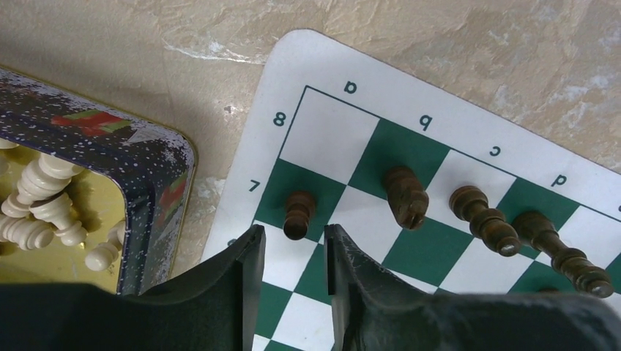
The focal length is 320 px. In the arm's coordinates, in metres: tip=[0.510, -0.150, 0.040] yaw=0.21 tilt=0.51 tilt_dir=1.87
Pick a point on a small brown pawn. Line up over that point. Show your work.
Small brown pawn: at (300, 201)
Spot straight below the gripper: (298, 231)
Error right in the image ≈ 0.000 m
Error up in the image ≈ 0.011 m
Image right, in the arm's axes = (cos(yaw), sin(yaw)) = (cos(0.21), sin(0.21)) = (0.978, 0.208)
Image up, in the arm's axes = (-sin(yaw), cos(yaw)) = (-0.208, 0.978)
Move = error right × image right + error up × image up = 0.000 × (0.978, 0.208) + 0.011 × (-0.208, 0.978) = (-0.002, 0.011) m
New position = tip + move = (0.510, -0.150) + (-0.002, 0.011) = (0.508, -0.139) m
Distance to move = √((-0.002)² + 0.011²) = 0.011 m
Lined up before moving (within 0.02 m)? 0.011 < 0.02, so yes
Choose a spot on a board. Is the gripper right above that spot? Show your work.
Board: at (350, 120)
Spot straight below the gripper: (298, 231)
Error right in the image ≈ 0.023 m
Error up in the image ≈ 0.049 m
Image right, in the arm's axes = (cos(yaw), sin(yaw)) = (cos(0.21), sin(0.21)) = (0.978, 0.208)
Image up, in the arm's axes = (-sin(yaw), cos(yaw)) = (-0.208, 0.978)
Move = error right × image right + error up × image up = 0.023 × (0.978, 0.208) + 0.049 × (-0.208, 0.978) = (0.012, 0.053) m
New position = tip + move = (0.510, -0.150) + (0.012, 0.053) = (0.522, -0.097) m
Distance to move = √(0.012² + 0.053²) = 0.054 m
Lined up (within 0.02 m)? 0.054 ≥ 0.02, so no
